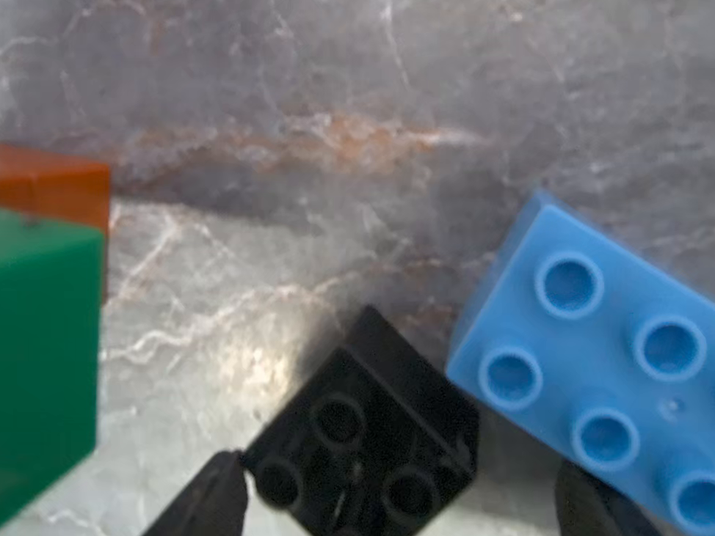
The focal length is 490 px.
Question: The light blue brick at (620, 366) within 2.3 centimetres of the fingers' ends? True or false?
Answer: False.

